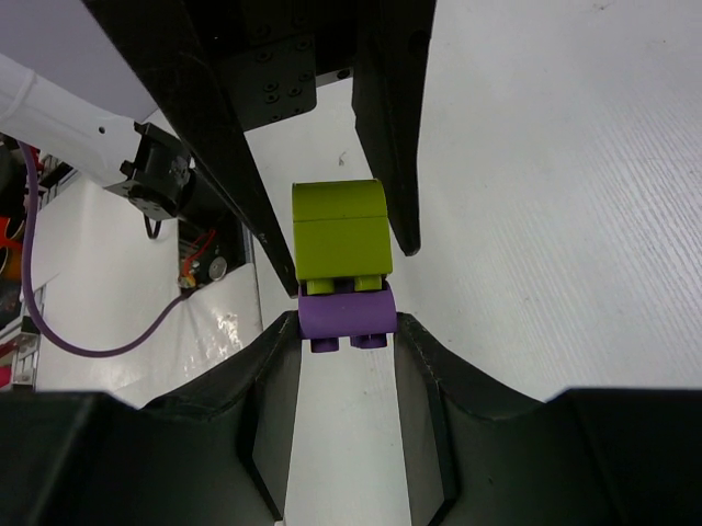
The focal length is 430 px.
What's the grasp width for the lime green brick at pixel <337, 247>? About 0.7 inches.
From the image, estimate how long the lime green brick at pixel <337, 247> really is. About 1.2 inches.
Find the depth of the lime green brick at pixel <337, 247>. About 5.6 inches.
